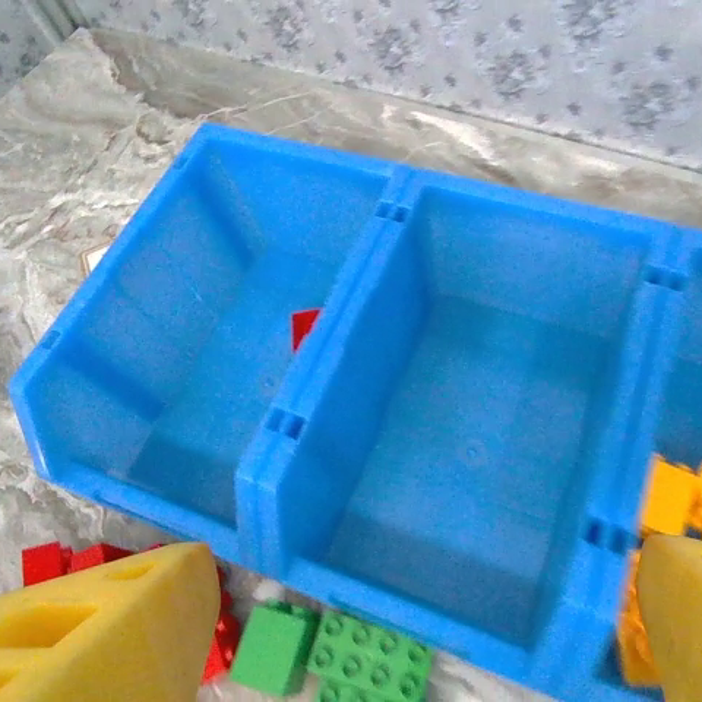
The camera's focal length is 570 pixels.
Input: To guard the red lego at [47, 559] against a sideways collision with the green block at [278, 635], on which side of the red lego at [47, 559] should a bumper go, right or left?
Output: right
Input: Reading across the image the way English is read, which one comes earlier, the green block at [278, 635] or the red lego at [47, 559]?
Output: the red lego
